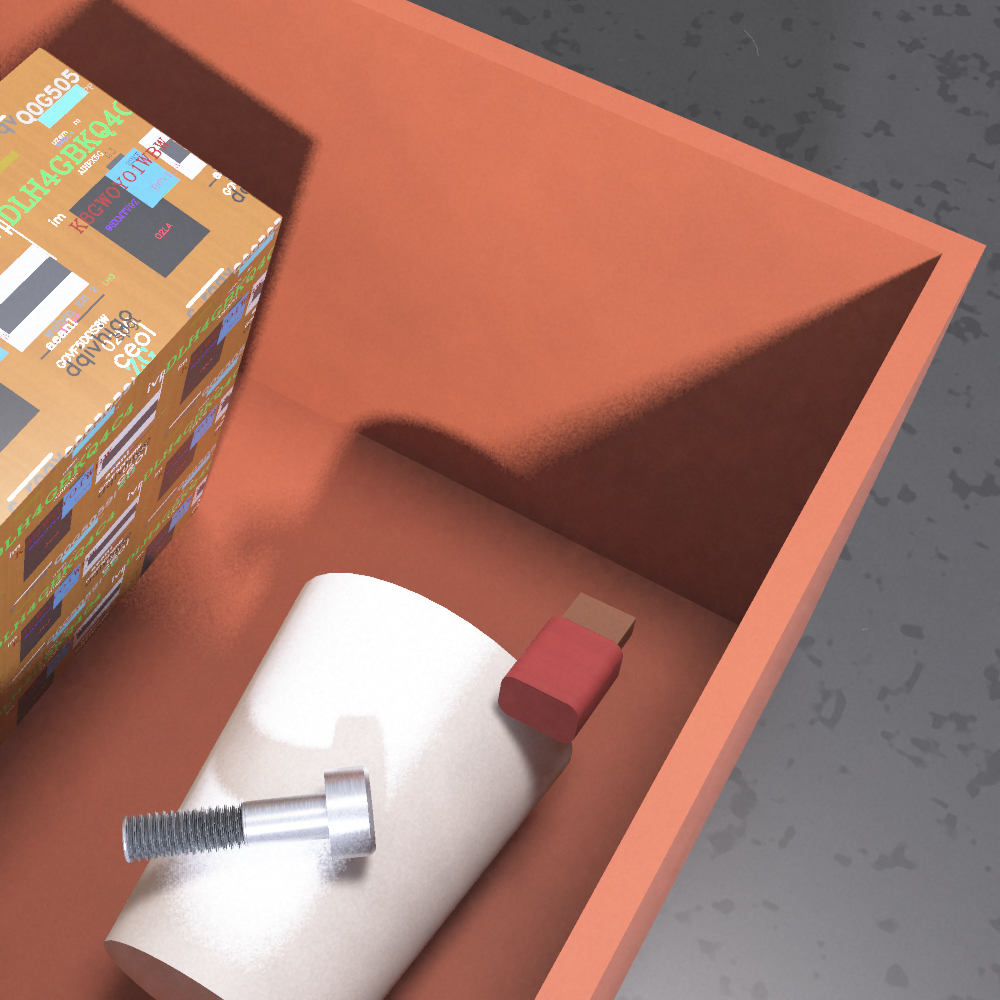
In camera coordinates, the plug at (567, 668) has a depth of 34cm.
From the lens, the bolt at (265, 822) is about 31cm away.
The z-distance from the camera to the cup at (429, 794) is 33cm.
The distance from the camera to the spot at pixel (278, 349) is 46cm.
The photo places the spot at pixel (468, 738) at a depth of 34cm.
